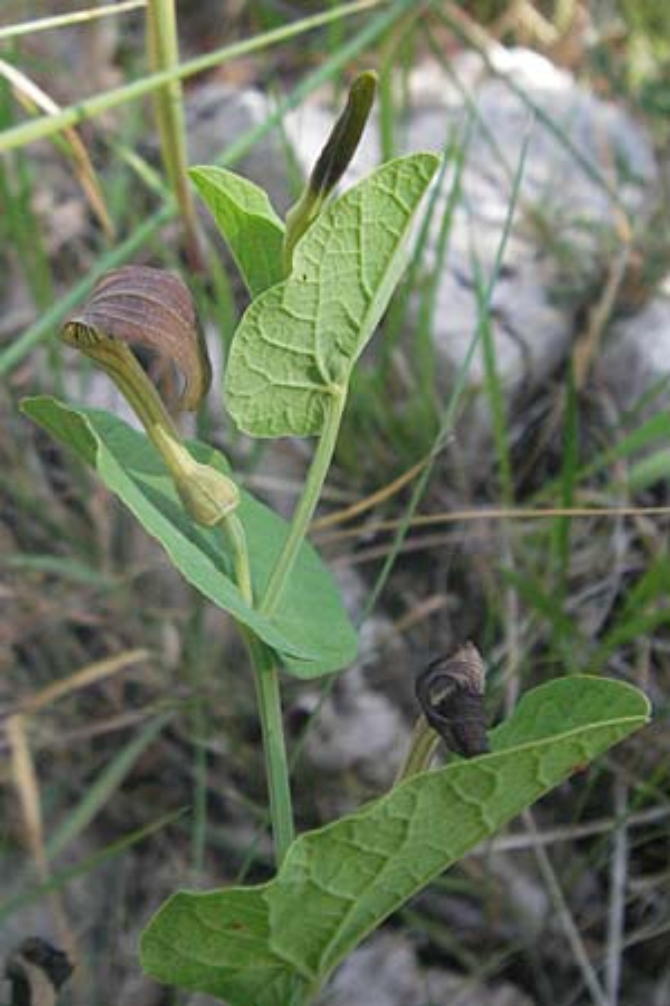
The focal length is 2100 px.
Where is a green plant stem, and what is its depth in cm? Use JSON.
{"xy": [269, 609], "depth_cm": 27.0}
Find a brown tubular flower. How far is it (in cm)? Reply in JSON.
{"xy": [170, 340], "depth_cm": 24.9}
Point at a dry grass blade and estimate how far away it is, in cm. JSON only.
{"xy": [27, 790], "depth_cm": 36.5}
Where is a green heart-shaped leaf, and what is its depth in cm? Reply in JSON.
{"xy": [204, 548], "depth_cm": 27.9}
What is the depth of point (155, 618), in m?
0.411
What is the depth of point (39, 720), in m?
0.400
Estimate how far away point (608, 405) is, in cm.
43.2
